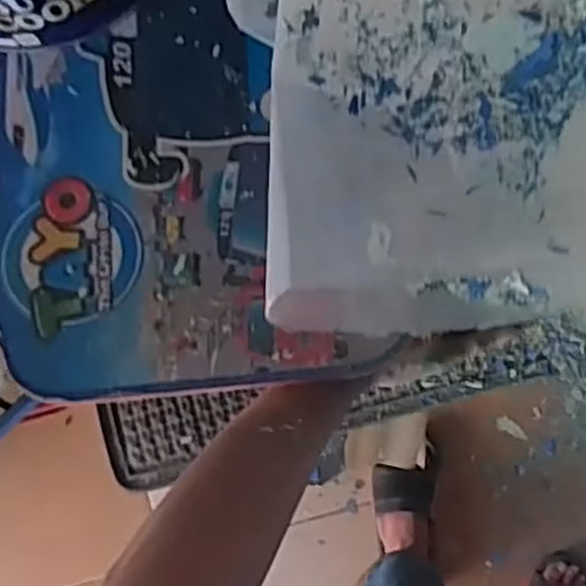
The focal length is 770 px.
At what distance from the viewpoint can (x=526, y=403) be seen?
120.7 centimetres

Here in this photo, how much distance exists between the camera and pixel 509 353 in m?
0.537

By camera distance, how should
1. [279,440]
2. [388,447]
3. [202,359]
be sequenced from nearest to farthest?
1. [279,440]
2. [202,359]
3. [388,447]

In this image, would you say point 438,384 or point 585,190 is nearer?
point 585,190

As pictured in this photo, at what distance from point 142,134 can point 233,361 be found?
154 mm

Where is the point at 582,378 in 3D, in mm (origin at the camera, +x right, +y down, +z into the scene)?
(208, 62, 530)

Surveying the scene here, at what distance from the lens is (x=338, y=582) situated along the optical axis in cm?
124.8

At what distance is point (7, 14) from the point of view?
0.477 meters

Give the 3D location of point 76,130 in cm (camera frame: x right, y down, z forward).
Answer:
(-13.0, -10.0, 50.3)

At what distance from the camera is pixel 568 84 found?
1.014 ft

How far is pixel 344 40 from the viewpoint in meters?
0.353

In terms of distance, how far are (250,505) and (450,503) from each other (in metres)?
0.939

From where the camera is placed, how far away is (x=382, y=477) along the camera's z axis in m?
1.217

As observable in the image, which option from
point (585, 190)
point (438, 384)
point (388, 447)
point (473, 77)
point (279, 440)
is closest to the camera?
point (585, 190)

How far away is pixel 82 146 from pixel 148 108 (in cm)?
4.7

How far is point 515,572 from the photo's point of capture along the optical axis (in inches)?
47.94

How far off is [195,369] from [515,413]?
0.875 meters

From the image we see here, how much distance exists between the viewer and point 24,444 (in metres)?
1.540

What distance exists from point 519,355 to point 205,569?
11.48 inches

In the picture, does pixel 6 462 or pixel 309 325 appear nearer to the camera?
pixel 309 325

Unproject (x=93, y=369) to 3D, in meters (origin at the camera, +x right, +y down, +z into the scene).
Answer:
(-0.112, 0.045, 0.467)

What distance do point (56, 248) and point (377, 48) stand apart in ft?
0.793

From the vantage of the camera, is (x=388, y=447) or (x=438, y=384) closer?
(x=438, y=384)
